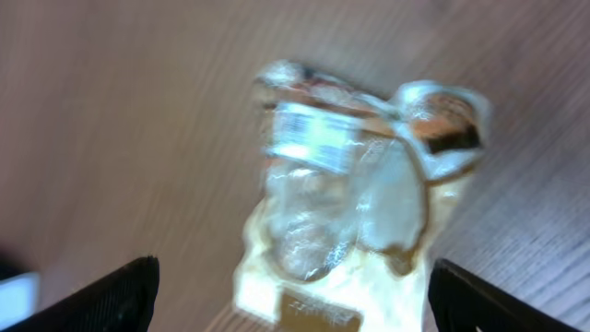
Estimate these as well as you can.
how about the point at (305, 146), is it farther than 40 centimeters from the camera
No
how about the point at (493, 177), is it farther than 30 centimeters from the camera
No
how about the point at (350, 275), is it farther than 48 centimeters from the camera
No
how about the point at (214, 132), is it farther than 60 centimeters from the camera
No
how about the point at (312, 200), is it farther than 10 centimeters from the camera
Yes
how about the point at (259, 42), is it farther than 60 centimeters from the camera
No
